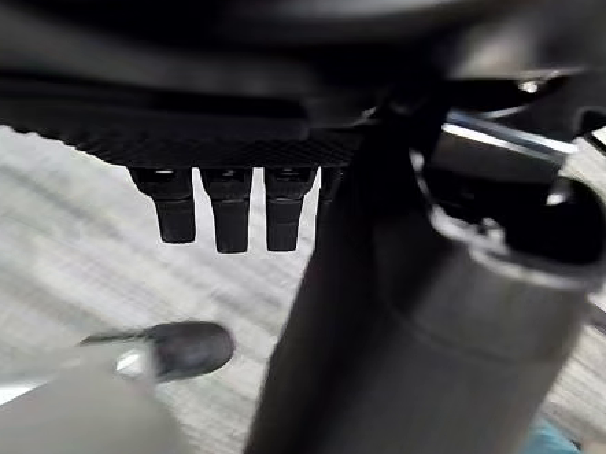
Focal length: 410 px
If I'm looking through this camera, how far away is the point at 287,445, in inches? 2.8
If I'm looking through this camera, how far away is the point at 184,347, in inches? 18.3
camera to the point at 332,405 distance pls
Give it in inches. 2.6
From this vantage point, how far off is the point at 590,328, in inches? 31.3
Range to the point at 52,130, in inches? 2.6
